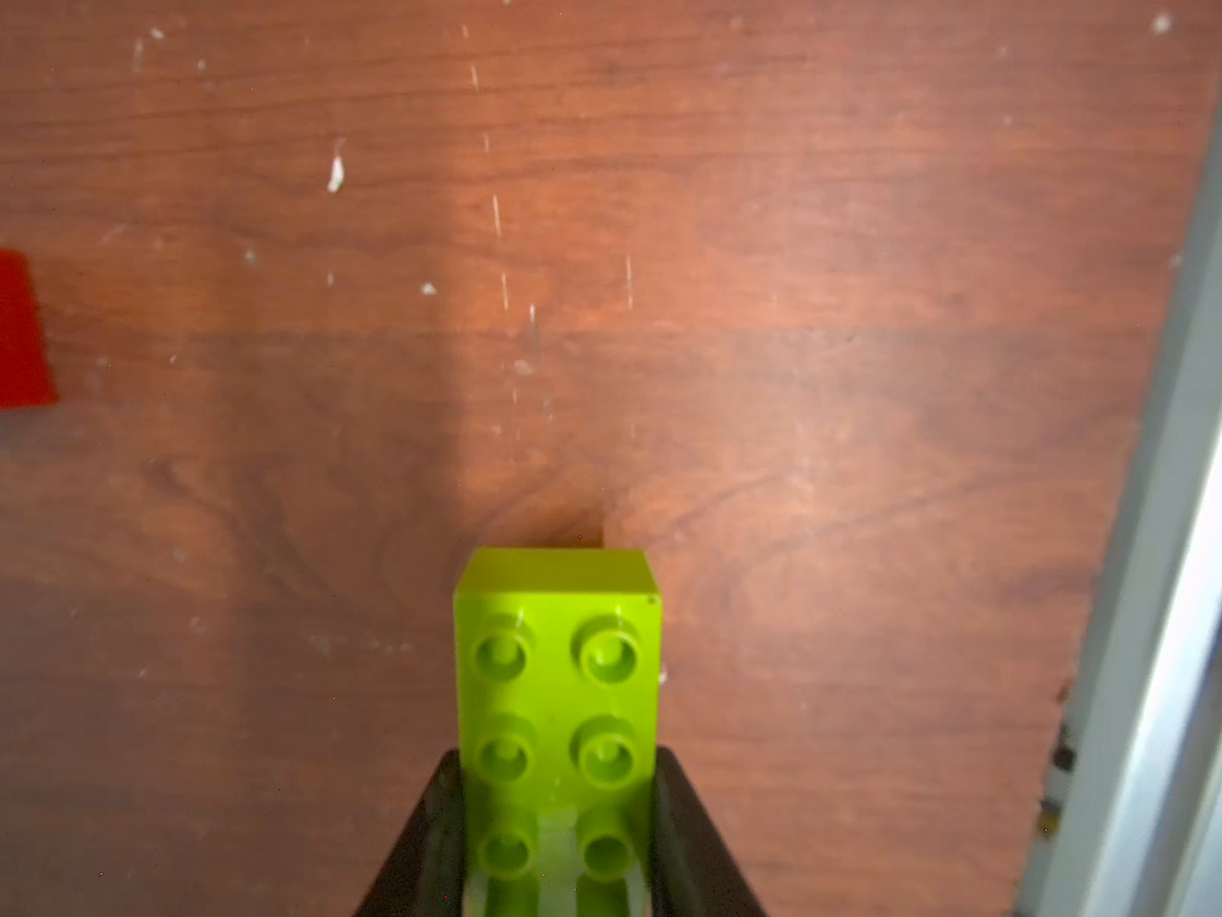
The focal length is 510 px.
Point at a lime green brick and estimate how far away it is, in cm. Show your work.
Pixel: (554, 613)
Edge pixels: (460, 732), (654, 732)
Apparent span = 654 - 460 = 194 px
True span ≈ 2.8 cm
Distance from the camera = focal length × true span / apparent span = 510 × 2.8 / 194 = 7.4 cm
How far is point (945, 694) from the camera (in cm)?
11.6
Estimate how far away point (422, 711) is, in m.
0.130
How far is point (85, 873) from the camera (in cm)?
15.6
